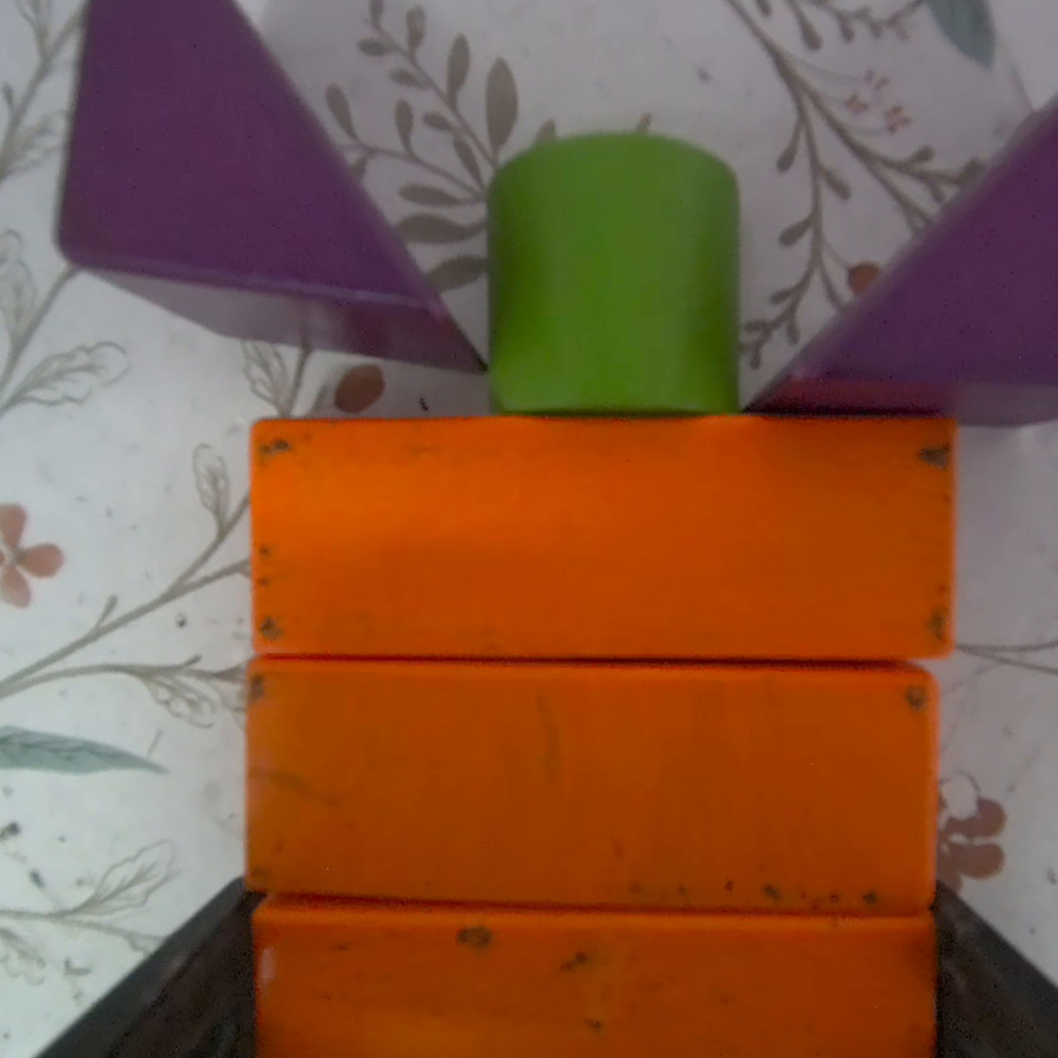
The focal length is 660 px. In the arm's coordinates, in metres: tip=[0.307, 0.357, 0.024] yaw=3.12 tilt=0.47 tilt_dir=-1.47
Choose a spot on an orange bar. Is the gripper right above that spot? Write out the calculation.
Orange bar: pixel (495, 536)
Where the gripper would land: (593, 922)
Gap right in the picture ≈ -0.012 m
Gap up in the picture ≈ 0.052 m
Picture right, in the arm's axes = (cos(yaw), sin(yaw)) = (cos(3.12), sin(3.12)) = (-1.000, 0.022)
Picture up, in the arm's axes = (-sin(yaw), cos(yaw)) = (-0.022, -1.000)
Move = gap right × picture right + gap up × picture up = -0.012 × (-1.000, 0.022) + 0.052 × (-0.022, -1.000) = (0.011, -0.052) m
Target = tip + move = (0.307, 0.357) + (0.011, -0.052) = (0.318, 0.305) m
Length of the move = √(0.011² + (-0.052)²) = 0.053 m
Lined up (within 0.02 m)? 0.053 ≥ 0.02, so no
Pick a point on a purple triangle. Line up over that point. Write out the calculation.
Purple triangle: pixel (1043, 307)
Where the gripper would land: (593, 922)
Gap right in the picture ≈ 0.046 m
Gap up in the picture ≈ 0.074 m
Picture right, in the arm's axes = (cos(yaw), sin(yaw)) = (cos(3.12), sin(3.12)) = (-1.000, 0.022)
Picture up, in the arm's axes = (-sin(yaw), cos(yaw)) = (-0.022, -1.000)
Move = gap right × picture right + gap up × picture up = 0.046 × (-1.000, 0.022) + 0.074 × (-0.022, -1.000) = (-0.048, -0.073) m
Target = tip + move = (0.307, 0.357) + (-0.048, -0.073) = (0.259, 0.284) m
Length of the move = √((-0.048)² + (-0.073)²) = 0.087 m
Lined up before the move (within 0.02 m)? 0.087 ≥ 0.02, so no
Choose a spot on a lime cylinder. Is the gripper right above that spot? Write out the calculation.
Lime cylinder: pixel (613, 213)
Where the gripper would land: (593, 922)
Gap right in the picture ≈ 0.002 m
Gap up in the picture ≈ 0.088 m
Picture right, in the arm's axes = (cos(yaw), sin(yaw)) = (cos(3.12), sin(3.12)) = (-1.000, 0.022)
Picture up, in the arm's axes = (-sin(yaw), cos(yaw)) = (-0.022, -1.000)
Move = gap right × picture right + gap up × picture up = 0.002 × (-1.000, 0.022) + 0.088 × (-0.022, -1.000) = (-0.004, -0.088) m
Target = tip + move = (0.307, 0.357) + (-0.004, -0.088) = (0.303, 0.269) m
Length of the move = √((-0.004)² + (-0.088)²) = 0.088 m
Lined up (within 0.02 m)? 0.088 ≥ 0.02, so no
